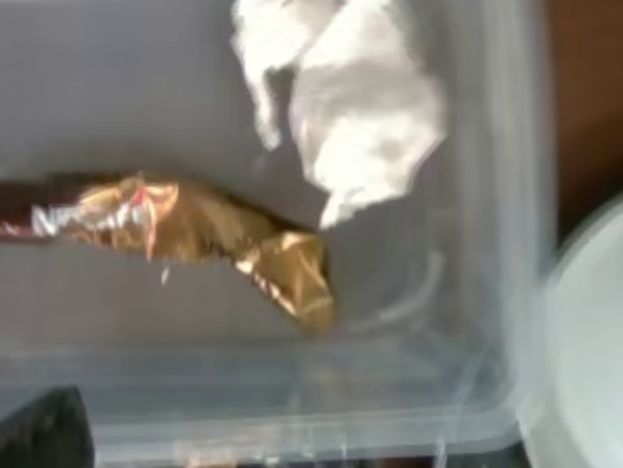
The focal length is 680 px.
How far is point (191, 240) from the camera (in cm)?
28.1
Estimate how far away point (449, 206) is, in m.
0.304
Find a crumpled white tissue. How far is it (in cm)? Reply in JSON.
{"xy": [336, 95], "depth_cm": 26.7}
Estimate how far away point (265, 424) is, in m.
0.207
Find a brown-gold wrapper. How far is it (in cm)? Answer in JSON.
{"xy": [160, 223], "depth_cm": 27.8}
